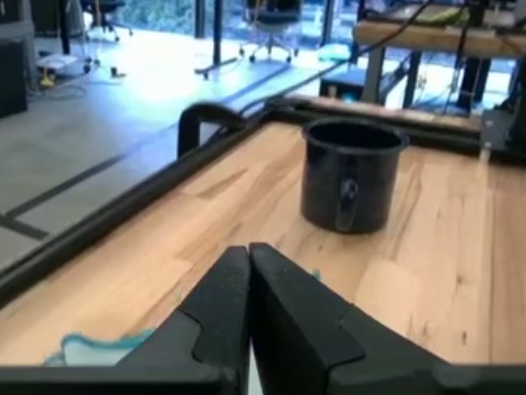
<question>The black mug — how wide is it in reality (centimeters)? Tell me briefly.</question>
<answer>About 8.6 centimeters.</answer>
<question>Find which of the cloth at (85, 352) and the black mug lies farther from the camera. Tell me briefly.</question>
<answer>I'd go with the black mug.</answer>
